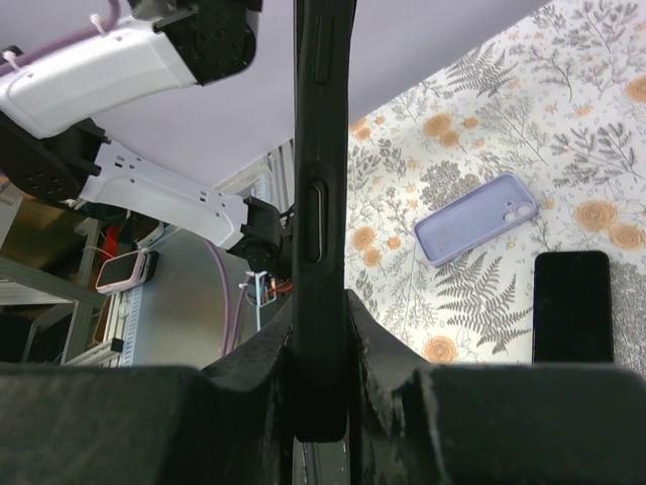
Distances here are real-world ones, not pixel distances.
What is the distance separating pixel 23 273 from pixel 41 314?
0.562 m

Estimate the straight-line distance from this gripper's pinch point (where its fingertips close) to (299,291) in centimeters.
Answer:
6.5

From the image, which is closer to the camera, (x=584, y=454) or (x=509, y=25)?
(x=584, y=454)

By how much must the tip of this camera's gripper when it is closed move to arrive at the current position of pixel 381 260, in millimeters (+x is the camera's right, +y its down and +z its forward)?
(81, 0, 434)

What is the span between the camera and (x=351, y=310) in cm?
11.5

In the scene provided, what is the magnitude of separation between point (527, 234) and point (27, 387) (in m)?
0.524

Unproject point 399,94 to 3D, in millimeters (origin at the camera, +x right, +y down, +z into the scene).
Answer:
(138, -291, 753)

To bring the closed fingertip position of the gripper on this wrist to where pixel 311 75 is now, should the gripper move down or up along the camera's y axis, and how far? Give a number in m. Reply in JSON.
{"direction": "up", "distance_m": 0.054}

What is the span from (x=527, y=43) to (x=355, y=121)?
1.003 ft

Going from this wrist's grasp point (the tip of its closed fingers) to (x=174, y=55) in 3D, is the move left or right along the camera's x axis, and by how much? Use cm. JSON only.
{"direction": "left", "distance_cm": 12.2}

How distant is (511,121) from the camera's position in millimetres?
564

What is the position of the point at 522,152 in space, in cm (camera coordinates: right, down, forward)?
(26.5, -12.9, 53.3)

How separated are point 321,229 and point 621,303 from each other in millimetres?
439

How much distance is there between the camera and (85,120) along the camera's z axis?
436mm

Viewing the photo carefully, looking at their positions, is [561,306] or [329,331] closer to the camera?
[329,331]

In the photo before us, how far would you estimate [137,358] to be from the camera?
80.2cm

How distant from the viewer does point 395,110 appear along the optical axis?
0.709 m

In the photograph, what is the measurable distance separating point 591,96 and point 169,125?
0.709 m

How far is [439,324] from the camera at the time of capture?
49.1cm

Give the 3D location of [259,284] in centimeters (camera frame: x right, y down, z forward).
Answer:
(-11.9, 6.6, 70.0)

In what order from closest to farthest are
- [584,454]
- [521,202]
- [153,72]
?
[584,454] < [153,72] < [521,202]

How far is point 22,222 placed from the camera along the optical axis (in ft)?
9.287

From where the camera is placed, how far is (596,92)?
20.22 inches

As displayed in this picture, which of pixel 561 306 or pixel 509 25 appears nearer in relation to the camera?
pixel 561 306

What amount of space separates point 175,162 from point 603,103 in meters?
0.763

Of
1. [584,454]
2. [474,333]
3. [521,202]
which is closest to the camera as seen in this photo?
[584,454]

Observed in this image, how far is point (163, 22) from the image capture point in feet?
0.984
